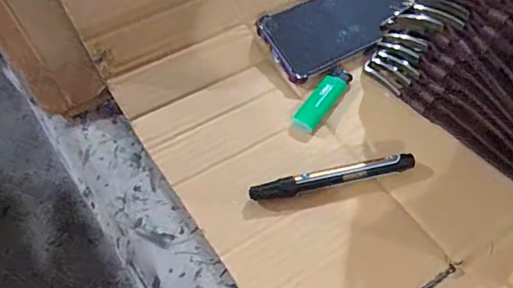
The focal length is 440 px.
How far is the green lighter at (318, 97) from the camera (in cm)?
42.1
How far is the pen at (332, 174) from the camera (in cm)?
37.1
